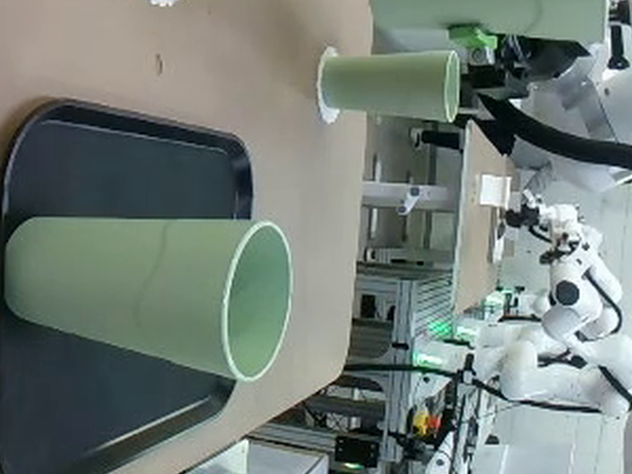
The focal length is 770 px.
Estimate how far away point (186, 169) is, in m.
0.64
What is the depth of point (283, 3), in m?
0.79
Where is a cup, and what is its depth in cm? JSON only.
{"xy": [184, 293], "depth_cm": 37.4}
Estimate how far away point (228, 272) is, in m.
0.37
